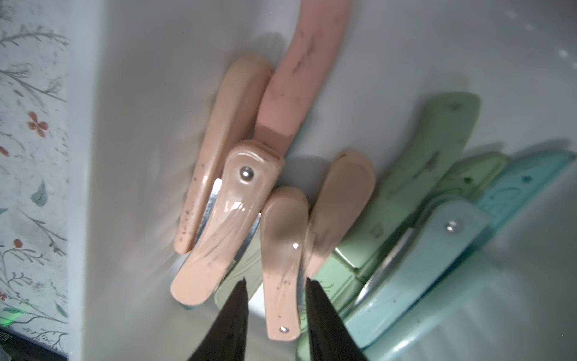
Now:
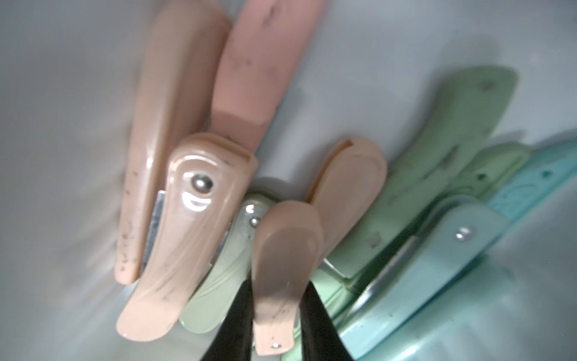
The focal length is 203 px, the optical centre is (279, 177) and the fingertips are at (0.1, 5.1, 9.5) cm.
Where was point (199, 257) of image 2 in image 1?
[238, 231]
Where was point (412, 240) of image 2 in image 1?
[410, 232]
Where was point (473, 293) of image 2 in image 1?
[466, 280]
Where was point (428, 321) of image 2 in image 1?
[428, 307]
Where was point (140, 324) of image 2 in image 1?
[188, 287]
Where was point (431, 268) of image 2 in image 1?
[427, 257]
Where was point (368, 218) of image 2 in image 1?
[370, 211]
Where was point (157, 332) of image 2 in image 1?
[199, 297]
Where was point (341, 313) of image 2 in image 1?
[351, 300]
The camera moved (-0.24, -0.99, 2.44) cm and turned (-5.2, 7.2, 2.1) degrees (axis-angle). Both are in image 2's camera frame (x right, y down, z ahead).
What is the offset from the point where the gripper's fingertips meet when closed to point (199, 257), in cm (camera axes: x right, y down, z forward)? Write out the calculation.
Same point in image 1: (238, 231)
Lens distortion: small
With the camera's turn undone = (238, 231) rotated by (5.2, -7.2, -2.1) degrees = (213, 215)
Disparity in y = 215 - 257 = -42 px
Pixels from centre = 215 - 177 = 38 px
Depth = (focal length × move down - pixels from centre × move ahead) / disparity = (203 × (-0.99) - 38 × 2.44) / (-42) = (-200.97 - 92.72) / (-42) = -293.69 / (-42) = 7.0 cm
Right of the camera ≈ -2.8 cm
Down from the camera ≈ 2.6 cm
From the fingertips = (right, down, depth) - fingertips = (-2.8, 2.6, 7.0) - (0.1, 5.1, 9.5) = (-2.9, -2.5, -2.5) cm
Would closing now pinch that exact spot? no
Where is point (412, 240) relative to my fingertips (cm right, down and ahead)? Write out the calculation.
Same point in image 1: (410, 232)
Lens distortion: small
With the camera's turn undone = (410, 232) rotated by (5.2, -7.2, -2.1) degrees = (376, 206)
Disparity in x = 376 - 412 = -36 px
Pixels from centre = 376 - 279 = 97 px
Depth = (focal length × move right - pixels from centre × move ahead) / disparity = (203 × (-0.24) - 97 × 2.44) / (-36) = (-48.72 - 236.68) / (-36) = -285.4 / (-36) = 7.9 cm
Right of the camera ≈ 5.2 cm
Down from the camera ≈ 2.3 cm
From the fingertips = (right, down, depth) - fingertips = (5.2, 2.3, 7.9) - (0.1, 5.1, 9.5) = (5.1, -2.8, -1.6) cm
Would closing now pinch that exact spot? no
